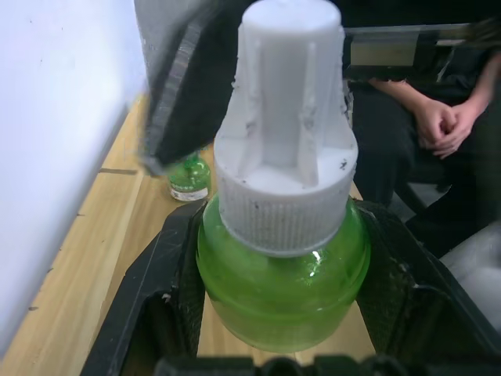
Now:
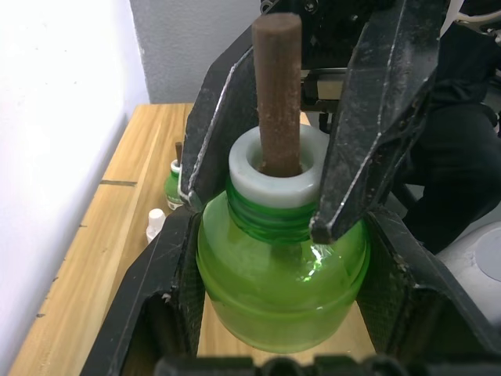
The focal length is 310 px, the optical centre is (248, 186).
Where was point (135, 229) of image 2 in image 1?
[136, 219]
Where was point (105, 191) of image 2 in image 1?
[104, 179]
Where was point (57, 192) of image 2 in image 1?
[53, 178]
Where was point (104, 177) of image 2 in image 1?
[103, 165]
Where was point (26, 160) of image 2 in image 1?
[21, 141]
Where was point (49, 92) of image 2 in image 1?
[47, 71]
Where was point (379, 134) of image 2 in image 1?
moved
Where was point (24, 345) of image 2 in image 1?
[15, 341]
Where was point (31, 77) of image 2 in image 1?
[28, 53]
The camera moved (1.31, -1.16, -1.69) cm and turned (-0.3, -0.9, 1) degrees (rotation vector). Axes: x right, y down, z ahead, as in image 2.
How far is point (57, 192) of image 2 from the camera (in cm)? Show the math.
Same point in image 1: (53, 178)
Lens distortion: small
Without the rotation = (53, 178) rotated by (0.3, 0.9, -1) degrees = (60, 180)
Shift in y = 180 - 192 = -12 px
Pixels from centre = 180 - 186 = -6 px
Depth = (focal length · move down - pixels from centre · move ahead) / shift = (310 · (-1.16) - (-6) · (-1.69)) / (-12) = (-359.6 - 10.14) / (-12) = -369.74 / (-12) = 30.8 cm
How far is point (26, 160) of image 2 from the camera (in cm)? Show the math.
Same point in image 1: (21, 141)
Lens distortion: small
Without the rotation = (21, 141) rotated by (0.3, 0.9, -1) degrees = (27, 144)
Shift in y = 144 - 160 = -16 px
Pixels from centre = 144 - 186 = -42 px
Depth = (focal length · move down - pixels from centre · move ahead) / shift = (310 · (-1.16) - (-42) · (-1.69)) / (-16) = (-359.6 - 70.98) / (-16) = -430.58 / (-16) = 26.9 cm
